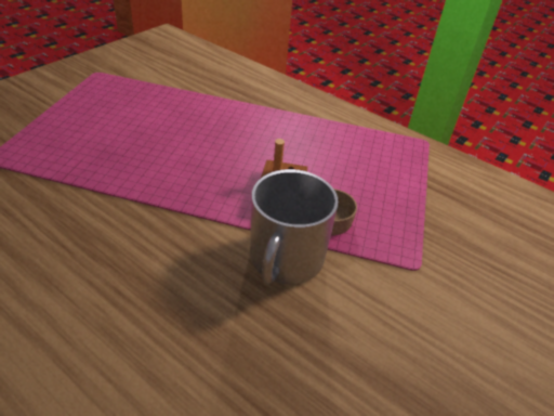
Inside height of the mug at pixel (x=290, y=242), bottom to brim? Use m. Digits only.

0.078

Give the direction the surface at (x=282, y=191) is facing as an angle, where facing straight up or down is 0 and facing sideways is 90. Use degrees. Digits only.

90

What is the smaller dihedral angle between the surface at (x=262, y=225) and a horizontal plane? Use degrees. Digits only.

90

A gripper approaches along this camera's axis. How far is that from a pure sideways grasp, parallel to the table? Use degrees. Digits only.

42

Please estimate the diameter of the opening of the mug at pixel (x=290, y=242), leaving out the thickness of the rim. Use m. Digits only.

0.079

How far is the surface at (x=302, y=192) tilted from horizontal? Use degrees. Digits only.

90

